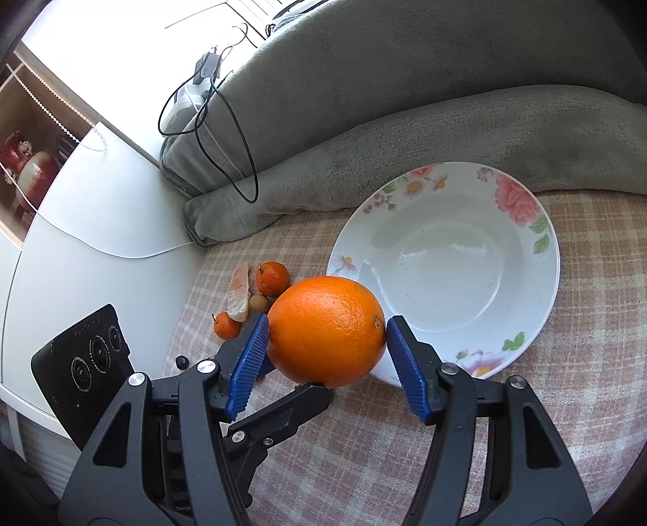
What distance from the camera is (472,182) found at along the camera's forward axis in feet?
0.560

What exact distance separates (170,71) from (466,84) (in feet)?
2.114

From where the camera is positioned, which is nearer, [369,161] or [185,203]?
[369,161]

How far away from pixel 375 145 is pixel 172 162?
0.388m

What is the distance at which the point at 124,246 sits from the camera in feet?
1.241

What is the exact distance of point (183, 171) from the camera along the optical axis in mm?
404

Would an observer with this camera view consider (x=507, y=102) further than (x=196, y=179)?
No

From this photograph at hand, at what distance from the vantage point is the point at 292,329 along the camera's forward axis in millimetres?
110

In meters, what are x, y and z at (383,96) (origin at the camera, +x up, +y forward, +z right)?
(0.145, 0.190, 0.053)

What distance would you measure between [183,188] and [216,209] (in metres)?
0.123

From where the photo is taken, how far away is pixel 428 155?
0.632ft

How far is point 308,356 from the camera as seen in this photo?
0.348 ft

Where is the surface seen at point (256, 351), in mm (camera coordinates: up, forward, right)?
(-40, 96, -29)

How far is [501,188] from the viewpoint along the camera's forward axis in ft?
0.491

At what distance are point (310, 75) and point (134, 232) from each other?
0.444m

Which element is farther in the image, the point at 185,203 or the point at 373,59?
the point at 185,203

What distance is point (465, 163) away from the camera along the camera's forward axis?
173 millimetres

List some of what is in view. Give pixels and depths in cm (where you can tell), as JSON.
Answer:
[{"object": "empty floral bowl", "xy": [542, 283]}, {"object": "orange", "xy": [326, 330], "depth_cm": 10.6}]
